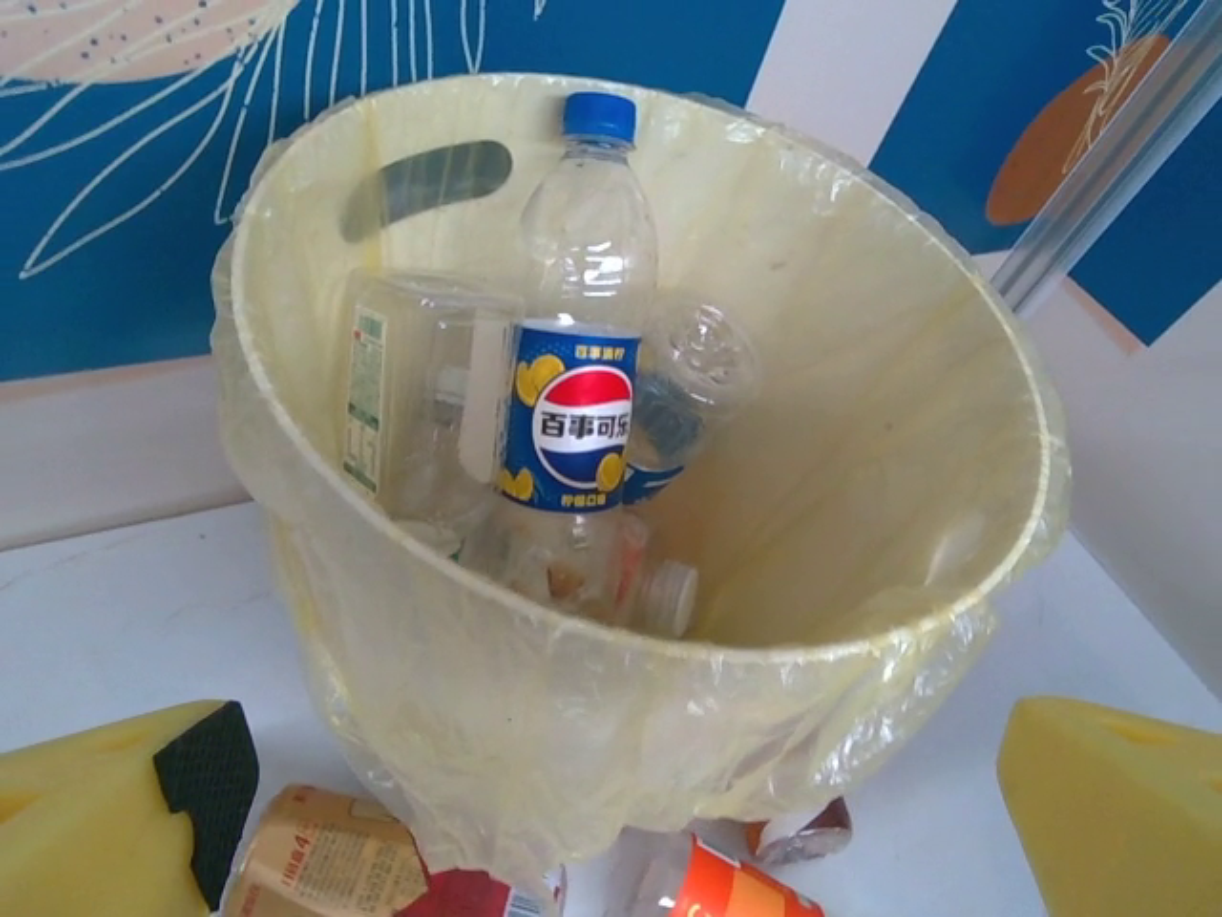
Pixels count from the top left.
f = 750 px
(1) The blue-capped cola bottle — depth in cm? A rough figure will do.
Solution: 30
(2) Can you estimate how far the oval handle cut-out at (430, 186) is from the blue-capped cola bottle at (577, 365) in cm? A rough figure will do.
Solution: 10
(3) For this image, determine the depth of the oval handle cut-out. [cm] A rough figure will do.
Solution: 31
